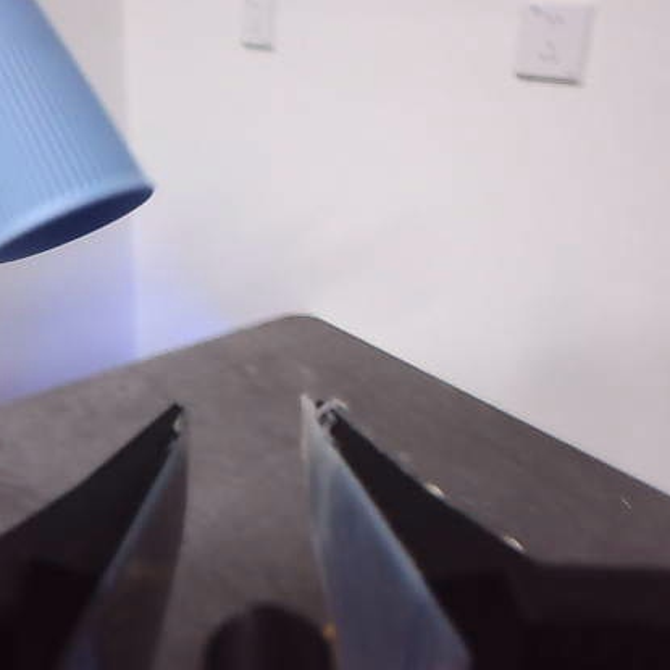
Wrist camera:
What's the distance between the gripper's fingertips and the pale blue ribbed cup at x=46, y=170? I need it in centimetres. I estimate 18.4 centimetres.
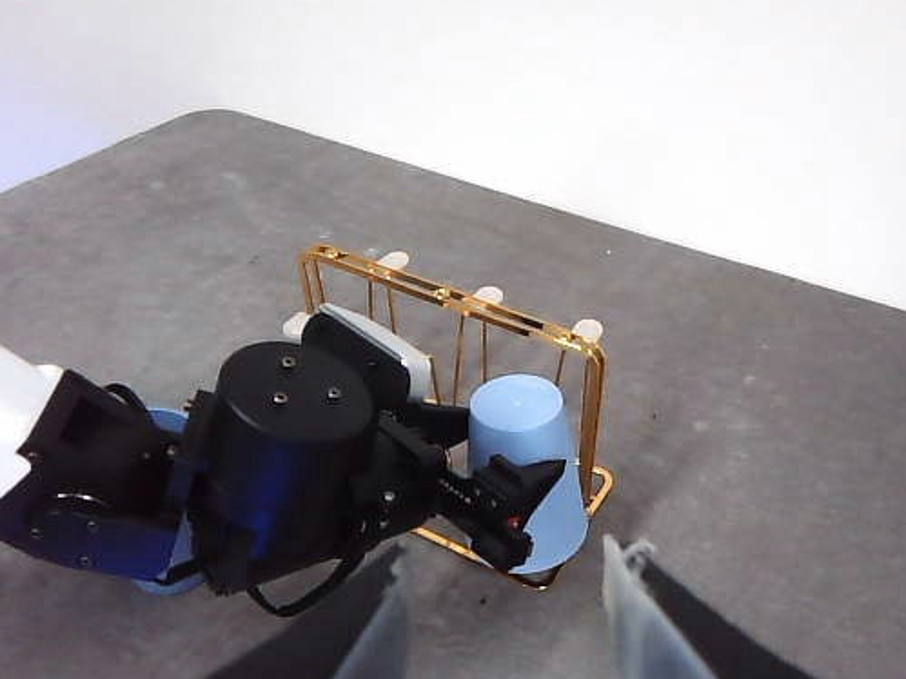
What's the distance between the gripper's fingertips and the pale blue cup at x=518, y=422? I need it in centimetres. I estimate 34.4 centimetres.
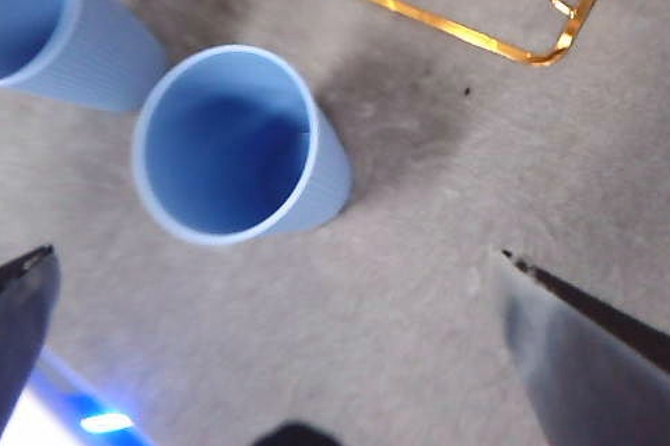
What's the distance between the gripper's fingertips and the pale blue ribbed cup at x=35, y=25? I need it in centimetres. I estimate 30.7 centimetres.
